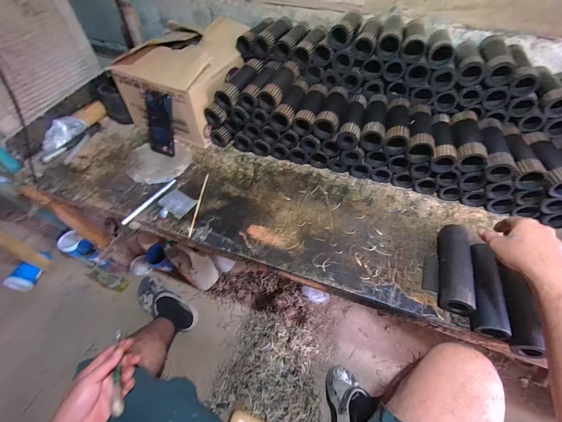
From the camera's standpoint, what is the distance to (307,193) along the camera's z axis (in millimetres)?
665

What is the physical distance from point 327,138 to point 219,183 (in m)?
0.303

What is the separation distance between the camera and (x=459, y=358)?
39.0cm

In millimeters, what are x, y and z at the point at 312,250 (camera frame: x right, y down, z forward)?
(68, 87, 563)

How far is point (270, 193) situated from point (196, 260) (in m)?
0.411

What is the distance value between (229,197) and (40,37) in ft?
2.158

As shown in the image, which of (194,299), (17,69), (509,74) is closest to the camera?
(509,74)

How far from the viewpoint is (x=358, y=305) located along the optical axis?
98.9 centimetres

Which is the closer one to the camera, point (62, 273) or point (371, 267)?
point (371, 267)

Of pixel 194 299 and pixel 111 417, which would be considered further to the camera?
pixel 194 299

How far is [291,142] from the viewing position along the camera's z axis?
693 millimetres

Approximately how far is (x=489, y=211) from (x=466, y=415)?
484 millimetres

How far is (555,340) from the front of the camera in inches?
11.68

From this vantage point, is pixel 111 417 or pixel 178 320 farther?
pixel 178 320

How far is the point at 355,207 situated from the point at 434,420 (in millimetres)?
415

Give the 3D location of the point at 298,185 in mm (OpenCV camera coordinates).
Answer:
(47, -68, 682)

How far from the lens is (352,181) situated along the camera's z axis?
27.44 inches

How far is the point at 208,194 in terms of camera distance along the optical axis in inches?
25.79

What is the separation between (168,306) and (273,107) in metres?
0.767

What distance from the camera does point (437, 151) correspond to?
1.899ft

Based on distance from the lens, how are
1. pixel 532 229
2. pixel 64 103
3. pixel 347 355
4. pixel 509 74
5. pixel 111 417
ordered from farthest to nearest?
pixel 347 355
pixel 64 103
pixel 509 74
pixel 111 417
pixel 532 229

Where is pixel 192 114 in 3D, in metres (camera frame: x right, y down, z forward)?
(-0.237, -0.258, 0.684)

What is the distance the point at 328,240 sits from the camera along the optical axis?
0.581m
